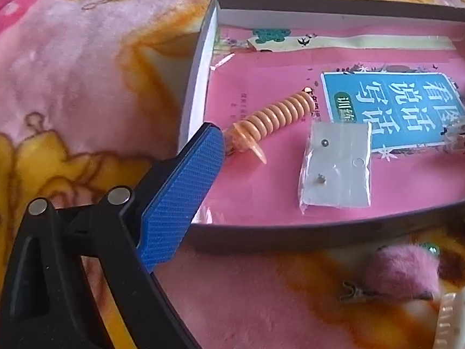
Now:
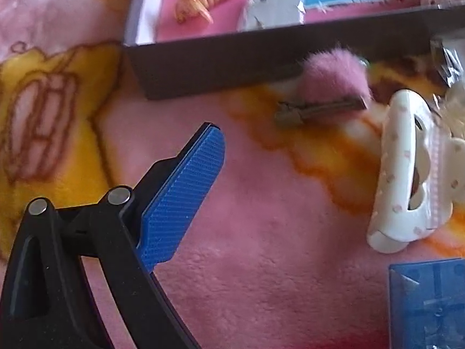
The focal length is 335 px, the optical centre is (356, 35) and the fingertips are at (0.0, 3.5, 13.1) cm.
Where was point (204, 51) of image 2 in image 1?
[271, 235]
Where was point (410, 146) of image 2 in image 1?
out of view
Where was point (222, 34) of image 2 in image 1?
[291, 220]
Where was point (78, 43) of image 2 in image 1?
[105, 148]
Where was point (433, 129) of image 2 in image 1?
out of view
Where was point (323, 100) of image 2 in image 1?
[394, 295]
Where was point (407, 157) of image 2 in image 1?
out of view
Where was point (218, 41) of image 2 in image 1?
[286, 230]
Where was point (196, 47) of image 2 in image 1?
[263, 233]
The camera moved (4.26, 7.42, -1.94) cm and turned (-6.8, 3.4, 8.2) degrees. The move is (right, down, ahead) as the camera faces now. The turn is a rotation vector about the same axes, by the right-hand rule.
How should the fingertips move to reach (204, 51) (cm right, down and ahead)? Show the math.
Same point in image 1: (271, 235)
Lens distortion: too large to triangulate
Estimated depth ≈ 15.8 cm
Right of the camera ≈ -7.8 cm
Down from the camera ≈ 0.8 cm
From the fingertips = (right, down, depth) − fingertips = (-7.8, 0.8, 15.8) − (0.0, 3.5, 13.1) = (-7.8, -2.7, 2.7) cm
Between the fingers? no
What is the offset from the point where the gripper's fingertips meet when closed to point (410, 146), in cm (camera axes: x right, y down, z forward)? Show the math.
Same point in image 1: out of view, so can't triangulate
Estimated depth ≈ 14.1 cm
Right of the camera ≈ 2.4 cm
Down from the camera ≈ 4.9 cm
From the fingertips = (right, down, depth) − fingertips = (2.4, 4.9, 14.1) − (0.0, 3.5, 13.1) = (2.4, 1.4, 1.0) cm
Between the fingers? maybe
